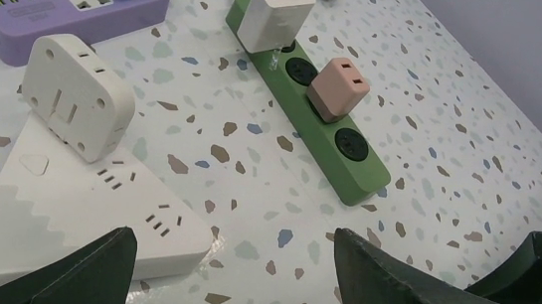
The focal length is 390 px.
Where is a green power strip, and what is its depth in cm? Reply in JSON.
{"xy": [355, 171], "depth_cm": 34.7}
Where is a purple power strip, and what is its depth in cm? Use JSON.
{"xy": [15, 14], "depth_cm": 27.6}
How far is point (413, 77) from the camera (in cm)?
54.0
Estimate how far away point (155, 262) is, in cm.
22.9
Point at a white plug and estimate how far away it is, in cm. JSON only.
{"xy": [84, 101], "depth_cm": 21.1}
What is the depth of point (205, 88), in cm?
36.0
